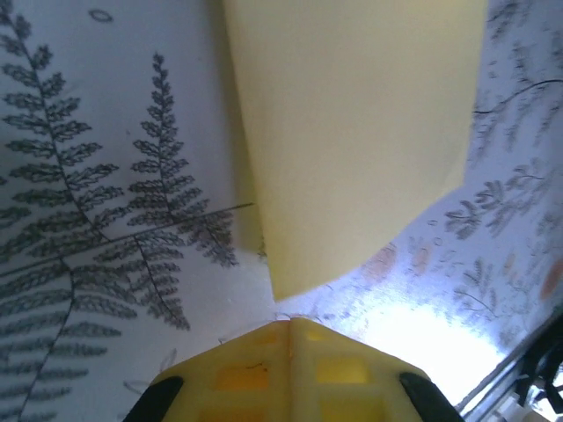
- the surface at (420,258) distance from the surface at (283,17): 4.2 inches
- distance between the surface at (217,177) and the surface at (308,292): 2.0 inches
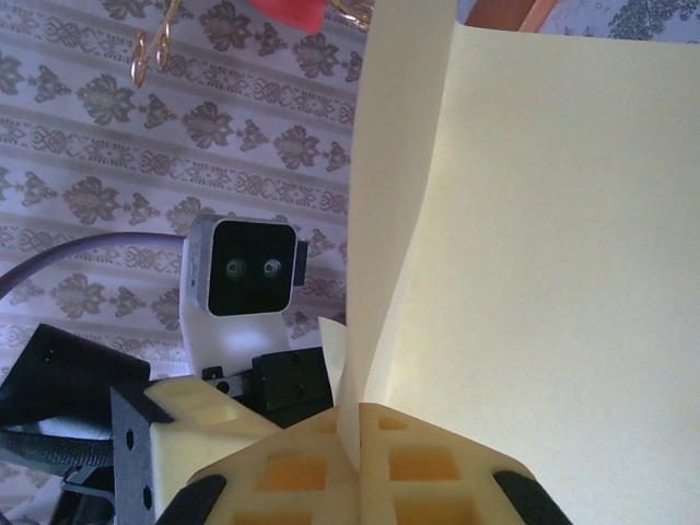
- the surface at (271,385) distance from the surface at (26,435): 4.5 inches
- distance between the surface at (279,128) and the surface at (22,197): 14.5 inches
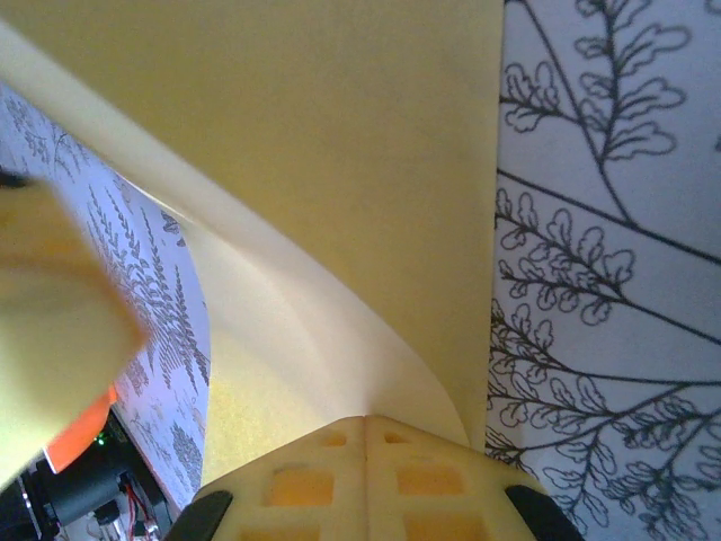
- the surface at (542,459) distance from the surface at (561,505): 0.3 inches
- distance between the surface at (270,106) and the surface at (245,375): 3.4 inches
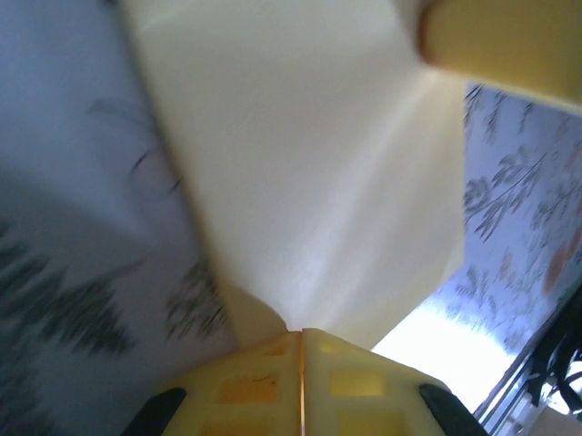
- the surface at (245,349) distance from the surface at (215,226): 1.2 inches
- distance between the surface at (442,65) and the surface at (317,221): 2.1 inches
